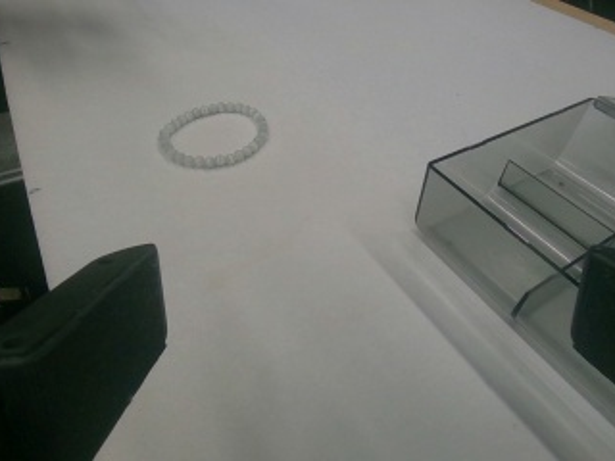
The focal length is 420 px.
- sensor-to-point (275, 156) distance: 247 millimeters
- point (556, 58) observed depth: 353 millimeters
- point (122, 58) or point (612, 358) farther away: point (122, 58)
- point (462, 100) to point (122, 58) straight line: 259 millimeters
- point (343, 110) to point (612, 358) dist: 234 millimeters
